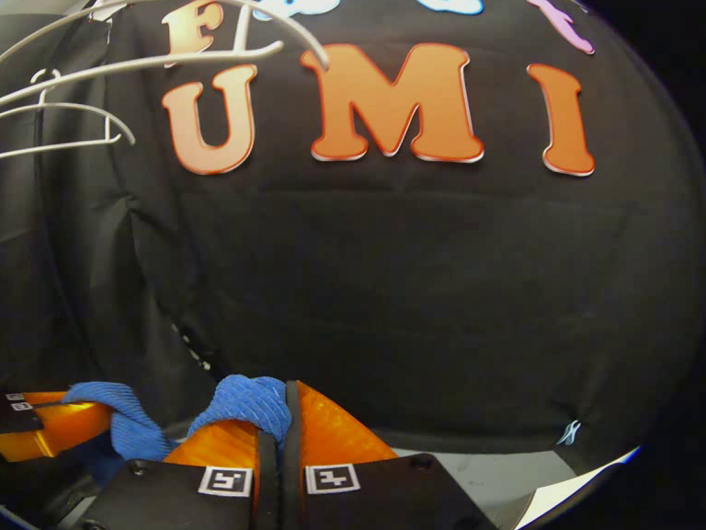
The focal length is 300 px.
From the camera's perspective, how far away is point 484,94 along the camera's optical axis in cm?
47.0

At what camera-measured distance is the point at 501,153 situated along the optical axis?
508 mm

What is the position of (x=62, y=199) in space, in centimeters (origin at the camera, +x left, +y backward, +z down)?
(85.8, -53.7, -23.3)

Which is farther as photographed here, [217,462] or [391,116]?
[391,116]

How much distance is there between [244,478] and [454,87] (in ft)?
2.23

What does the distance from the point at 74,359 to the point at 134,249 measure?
50.2 cm

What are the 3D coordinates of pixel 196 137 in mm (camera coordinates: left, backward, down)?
(396, -628, -392)

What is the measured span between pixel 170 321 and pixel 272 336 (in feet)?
1.44

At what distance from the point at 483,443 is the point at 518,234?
92.4 centimetres

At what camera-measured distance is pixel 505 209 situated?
1.792 feet

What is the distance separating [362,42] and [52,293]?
45.03 inches

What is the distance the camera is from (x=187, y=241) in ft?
2.67

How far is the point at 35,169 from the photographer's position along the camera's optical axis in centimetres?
41.9

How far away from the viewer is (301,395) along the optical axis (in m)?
0.12

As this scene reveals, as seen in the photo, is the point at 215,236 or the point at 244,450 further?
the point at 215,236

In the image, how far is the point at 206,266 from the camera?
806mm

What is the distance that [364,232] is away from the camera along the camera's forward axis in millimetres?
642

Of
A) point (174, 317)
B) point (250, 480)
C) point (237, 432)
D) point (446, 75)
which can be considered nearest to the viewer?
point (250, 480)

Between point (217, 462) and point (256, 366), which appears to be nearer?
point (217, 462)

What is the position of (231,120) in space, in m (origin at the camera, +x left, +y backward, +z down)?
(0.274, -0.588, -0.402)

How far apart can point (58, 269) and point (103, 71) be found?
86.1 cm

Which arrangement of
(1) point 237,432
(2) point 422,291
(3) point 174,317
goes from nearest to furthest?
(1) point 237,432 < (2) point 422,291 < (3) point 174,317

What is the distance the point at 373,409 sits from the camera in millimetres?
902
